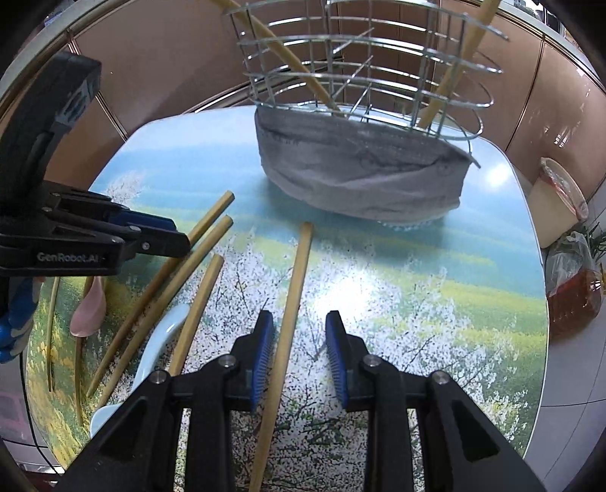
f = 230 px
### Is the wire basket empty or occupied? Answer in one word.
Occupied

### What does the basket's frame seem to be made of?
It seems to be made of metal wire.

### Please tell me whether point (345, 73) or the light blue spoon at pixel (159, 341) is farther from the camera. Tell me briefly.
Point (345, 73).

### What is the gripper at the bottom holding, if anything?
It isn't gripping anything, though a wooden stick lies between its jaws.

